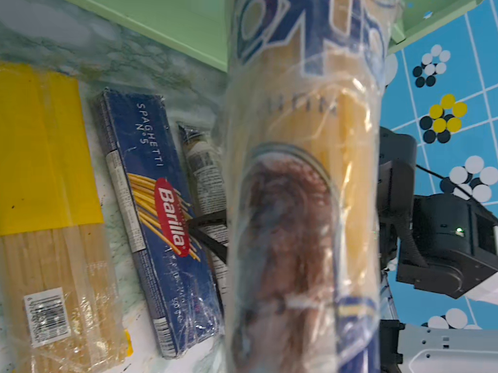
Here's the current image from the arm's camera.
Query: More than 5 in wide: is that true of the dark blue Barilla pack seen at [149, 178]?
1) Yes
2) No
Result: 2)
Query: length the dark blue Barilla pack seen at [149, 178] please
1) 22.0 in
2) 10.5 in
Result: 2)
